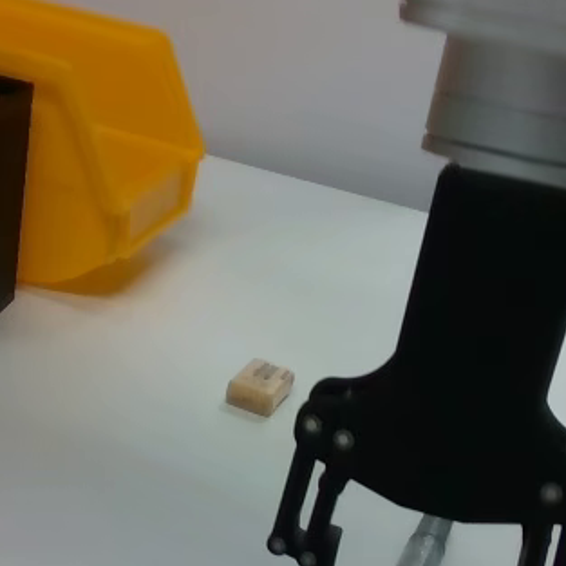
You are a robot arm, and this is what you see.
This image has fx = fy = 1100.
the yellow bin or the tan eraser nearer to camera

The tan eraser

How wide should I open the fingers to get around the tan eraser? Measure in centimeters.

2.6 cm

